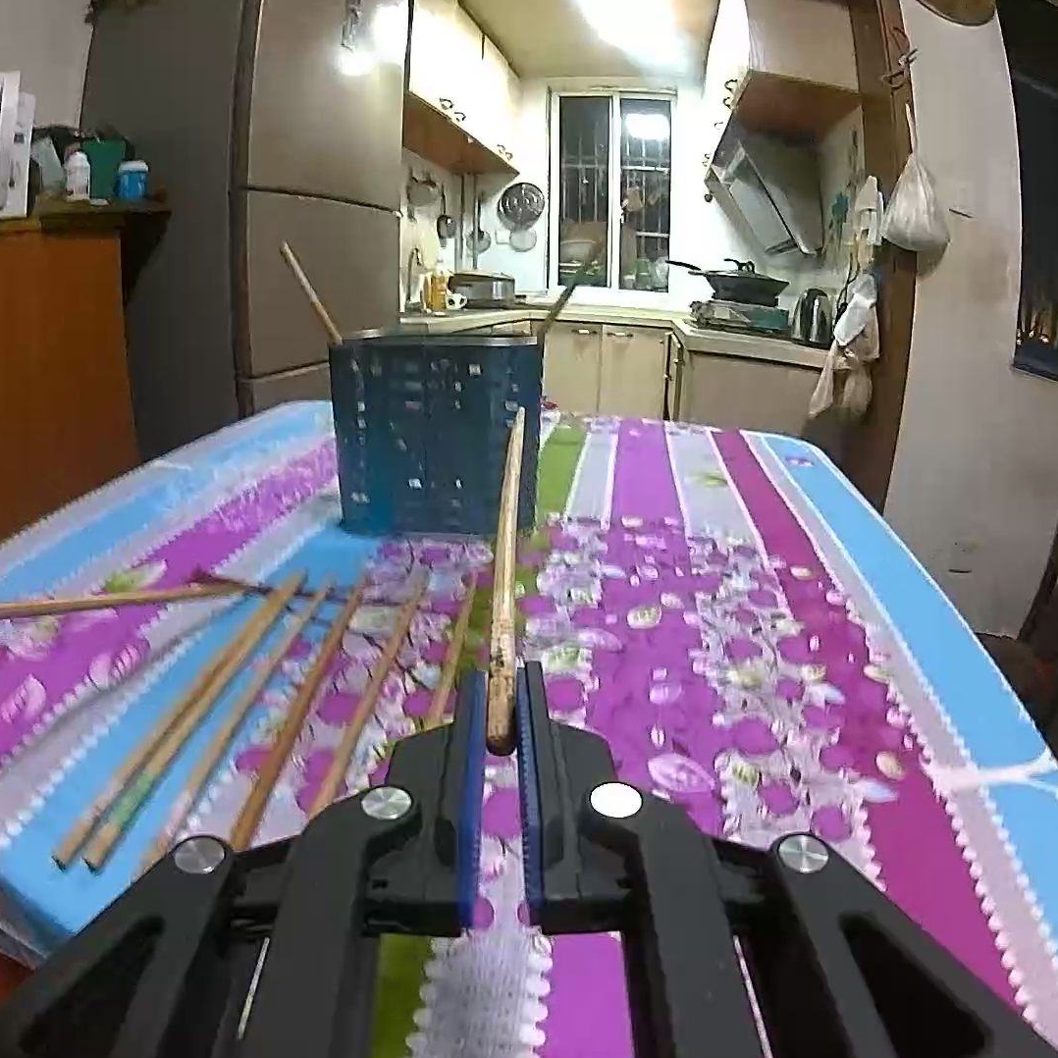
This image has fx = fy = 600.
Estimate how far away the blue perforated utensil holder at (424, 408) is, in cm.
42.5
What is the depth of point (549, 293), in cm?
352.6
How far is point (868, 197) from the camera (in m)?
1.22
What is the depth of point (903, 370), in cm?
126.1
